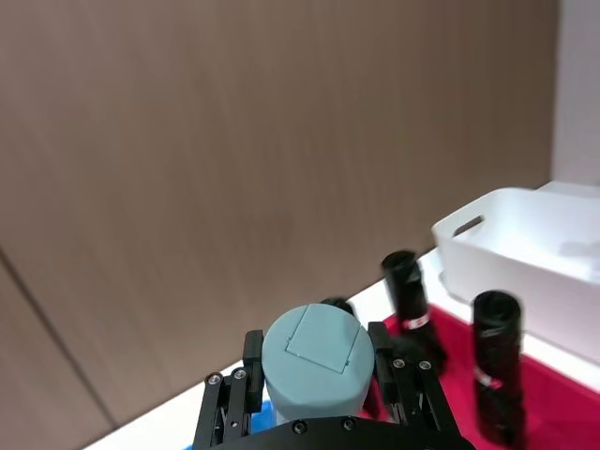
Who's closer to the camera, the pale grey-blue lid at x=314, y=352 or the surface at x=17, y=169?
[A] the surface at x=17, y=169 [B] the pale grey-blue lid at x=314, y=352
=> [B] the pale grey-blue lid at x=314, y=352
whether the surface at x=345, y=134 is farther from the viewer than the surface at x=213, y=112
[A] No [B] Yes
=> [B] Yes
How far is the surface at x=357, y=106 from where the picture was taken?
[A] 28.4 centimetres [B] 14.5 centimetres [C] 55.6 centimetres [D] 7.4 centimetres
=> [C] 55.6 centimetres
